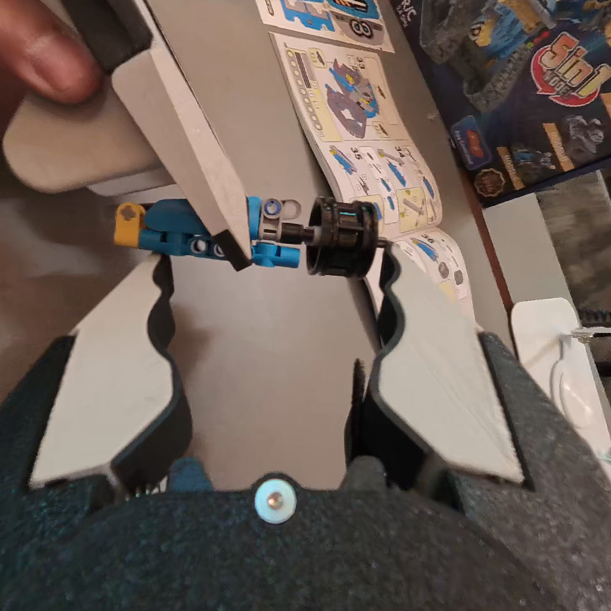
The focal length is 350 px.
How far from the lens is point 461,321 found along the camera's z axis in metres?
0.095

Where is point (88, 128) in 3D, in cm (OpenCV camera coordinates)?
(-6.3, -5.2, 9.3)

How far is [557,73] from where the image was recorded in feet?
0.985

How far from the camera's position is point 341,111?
28.7 centimetres

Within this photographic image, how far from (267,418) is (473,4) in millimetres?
406

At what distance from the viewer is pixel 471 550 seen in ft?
0.167

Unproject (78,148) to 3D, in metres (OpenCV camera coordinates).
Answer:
(-0.067, -0.046, 0.094)

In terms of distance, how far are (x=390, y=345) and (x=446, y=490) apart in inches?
1.32

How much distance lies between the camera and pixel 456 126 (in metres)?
0.379

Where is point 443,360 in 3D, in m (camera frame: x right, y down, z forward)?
(0.031, 0.012, 0.084)

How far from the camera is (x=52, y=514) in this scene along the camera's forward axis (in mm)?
53

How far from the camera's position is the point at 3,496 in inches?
2.15

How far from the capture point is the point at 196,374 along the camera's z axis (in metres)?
0.189

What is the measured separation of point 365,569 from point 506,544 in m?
0.022

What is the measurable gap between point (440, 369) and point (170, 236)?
3.61 inches

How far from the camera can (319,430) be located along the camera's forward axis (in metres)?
0.230
